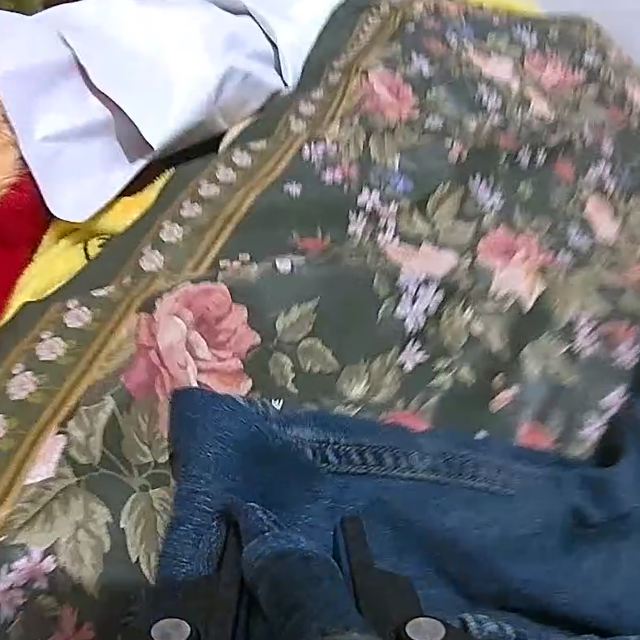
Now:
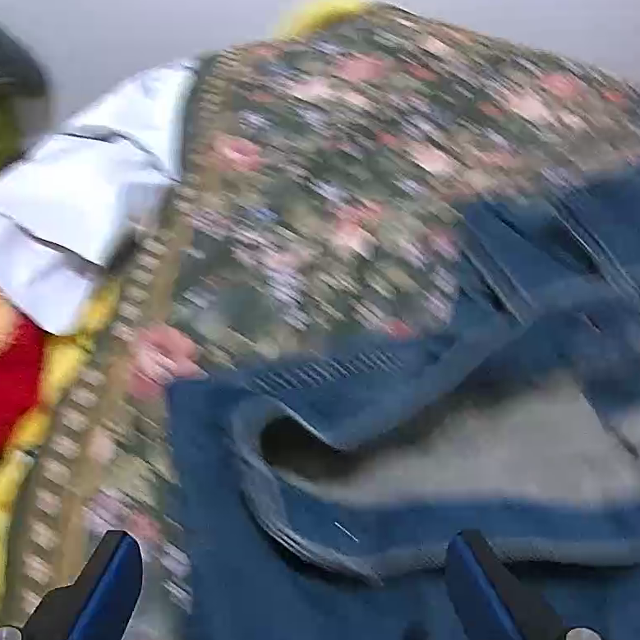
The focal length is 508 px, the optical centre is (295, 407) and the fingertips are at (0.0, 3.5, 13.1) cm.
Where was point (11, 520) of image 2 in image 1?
out of view
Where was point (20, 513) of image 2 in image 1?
out of view
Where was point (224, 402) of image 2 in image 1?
[257, 468]
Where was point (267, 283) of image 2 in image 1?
[384, 280]
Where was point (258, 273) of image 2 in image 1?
[368, 258]
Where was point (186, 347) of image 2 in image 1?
[235, 327]
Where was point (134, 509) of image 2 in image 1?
[65, 594]
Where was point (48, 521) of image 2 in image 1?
out of view
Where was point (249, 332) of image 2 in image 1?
[336, 343]
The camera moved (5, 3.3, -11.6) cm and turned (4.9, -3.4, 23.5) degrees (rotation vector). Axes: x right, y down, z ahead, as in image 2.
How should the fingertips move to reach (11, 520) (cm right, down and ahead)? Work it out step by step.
In image 1: out of view, so can't triangulate
Depth by eye ≈ 24.0 cm
Right of the camera ≈ -15.4 cm
Down from the camera ≈ 6.1 cm
From the fingertips = (right, down, depth) - fingertips = (-15.4, 6.1, 24.0) - (0.0, 3.5, 13.1) = (-15.4, 2.6, 10.9) cm
Between the fingers? no
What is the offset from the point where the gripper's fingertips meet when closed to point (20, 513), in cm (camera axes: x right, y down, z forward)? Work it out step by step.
In image 1: out of view, so can't triangulate
Depth by eye ≈ 24.1 cm
Right of the camera ≈ -14.8 cm
Down from the camera ≈ 5.7 cm
From the fingertips = (right, down, depth) - fingertips = (-14.8, 5.7, 24.1) - (0.0, 3.5, 13.1) = (-14.8, 2.2, 11.0) cm
Between the fingers? no
